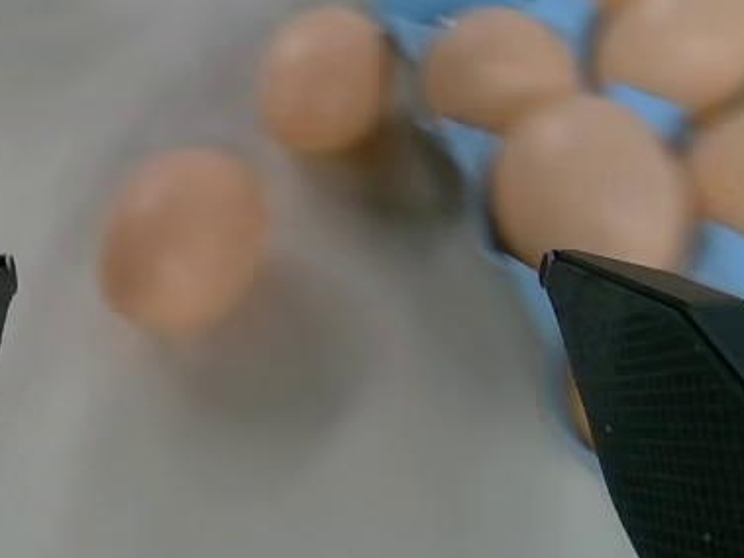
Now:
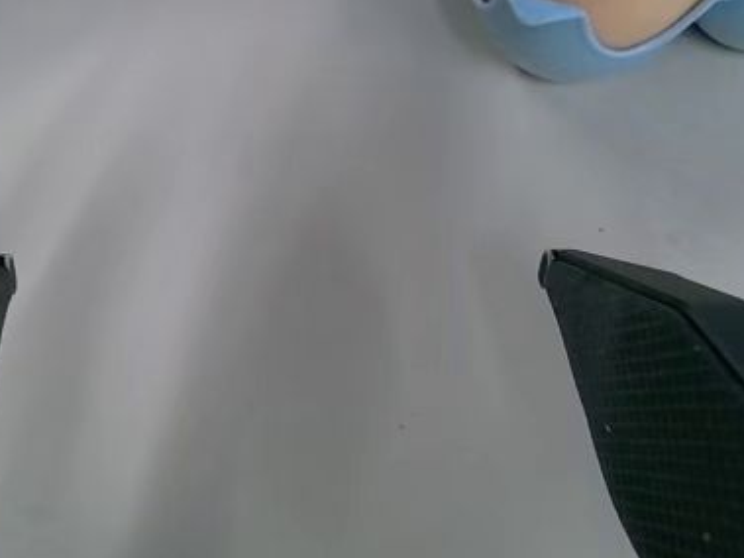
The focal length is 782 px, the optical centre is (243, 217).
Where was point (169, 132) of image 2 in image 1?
[238, 529]
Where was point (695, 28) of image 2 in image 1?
out of view
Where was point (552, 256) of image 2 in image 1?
on the gripper
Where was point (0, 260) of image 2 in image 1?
on the gripper
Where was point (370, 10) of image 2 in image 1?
[437, 369]
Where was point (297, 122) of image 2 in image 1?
[368, 528]
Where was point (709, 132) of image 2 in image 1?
out of view
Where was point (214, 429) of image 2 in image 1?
out of view
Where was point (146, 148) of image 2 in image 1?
[215, 550]
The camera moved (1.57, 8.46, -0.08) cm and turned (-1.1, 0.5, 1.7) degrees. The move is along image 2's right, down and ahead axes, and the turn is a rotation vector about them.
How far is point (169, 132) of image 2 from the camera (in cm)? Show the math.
Match in image 1: (238, 529)
Lens distortion: small
With the camera's turn undone = (238, 529) rotated by (1.1, -0.5, -1.7) degrees = (240, 512)
Parallax in y = 512 - 132 = 380 px
Pixels from centre = 512 - 217 = 295 px
Depth = (focal length * move down - pixels from centre * move ahead) / parallax = (782 * 8.46 - 295 * (-0.08)) / 380 = (6615.72 - (-23.6)) / 380 = 6639.32 / 380 = 17.5 cm
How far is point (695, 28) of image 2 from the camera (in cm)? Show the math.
Match in image 1: out of view, so can't triangulate
Depth by eye: about 17.9 cm
